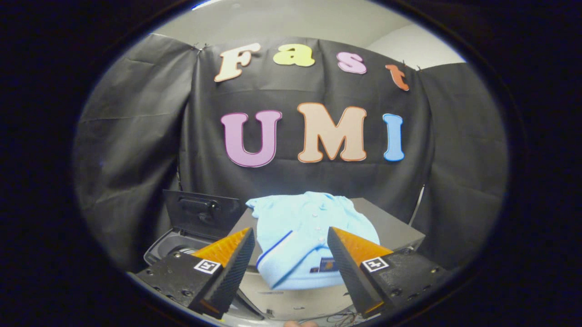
quick q: the spot at pixel 278,100 farther from cam than the spot at pixel 208,221?
=> Yes.
i need the depth for the point located at 417,204
In cm, please. Just the number.
=> 77.3
The spot at pixel 271,61 — depth? In cm, please. Just the number.
=> 56.9
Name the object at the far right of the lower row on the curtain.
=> A blue letter I
I need to know if the light blue shirt located at 303,236 is closer than 10 cm to the camera.
=> No.
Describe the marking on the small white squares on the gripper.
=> Black printed tag-like marks
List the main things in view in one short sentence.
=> A folded light blue shirt, a black curtain with colorful letters, a dark open case and two gripper fingers are in view.
